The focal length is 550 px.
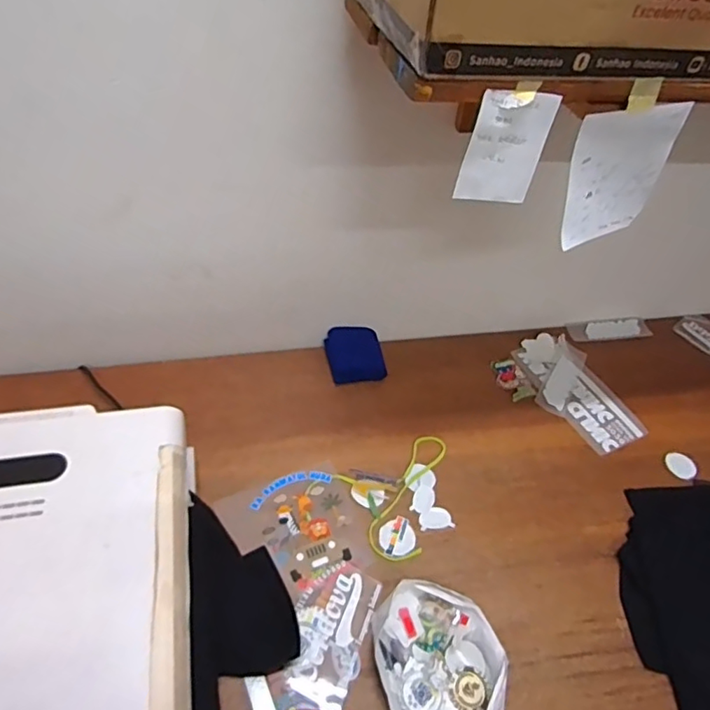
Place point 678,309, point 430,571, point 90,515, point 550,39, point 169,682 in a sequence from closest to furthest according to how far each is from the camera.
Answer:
1. point 550,39
2. point 169,682
3. point 90,515
4. point 430,571
5. point 678,309

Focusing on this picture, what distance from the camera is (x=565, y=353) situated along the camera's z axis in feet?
3.94

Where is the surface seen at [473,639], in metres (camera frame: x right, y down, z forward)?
(0.165, 0.397, 0.767)

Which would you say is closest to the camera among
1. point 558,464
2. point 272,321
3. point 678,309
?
point 558,464

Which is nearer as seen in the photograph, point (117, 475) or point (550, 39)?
point (550, 39)

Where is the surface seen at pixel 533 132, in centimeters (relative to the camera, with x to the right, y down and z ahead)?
(17.0, -21.1, 52.4)

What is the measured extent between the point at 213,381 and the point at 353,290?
0.33 meters

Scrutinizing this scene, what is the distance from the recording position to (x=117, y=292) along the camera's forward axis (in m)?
0.99

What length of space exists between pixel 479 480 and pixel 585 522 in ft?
0.60

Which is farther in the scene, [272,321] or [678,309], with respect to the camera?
[678,309]

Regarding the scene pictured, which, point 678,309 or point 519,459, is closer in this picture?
point 519,459

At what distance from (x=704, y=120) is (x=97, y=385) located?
1233 mm

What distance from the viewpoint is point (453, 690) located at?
0.73m

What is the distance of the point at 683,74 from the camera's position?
1.687 ft

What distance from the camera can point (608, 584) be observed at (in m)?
0.87

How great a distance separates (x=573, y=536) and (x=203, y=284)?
77.9 centimetres

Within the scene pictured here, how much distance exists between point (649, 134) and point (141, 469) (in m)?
0.71

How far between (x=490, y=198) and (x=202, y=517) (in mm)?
544

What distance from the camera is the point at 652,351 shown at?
4.083ft

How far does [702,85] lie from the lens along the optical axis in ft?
1.72

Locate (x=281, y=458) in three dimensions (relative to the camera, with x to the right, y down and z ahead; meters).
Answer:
(-0.130, 0.181, 0.966)

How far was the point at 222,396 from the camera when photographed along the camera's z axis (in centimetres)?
105.5

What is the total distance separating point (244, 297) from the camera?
106.7 cm
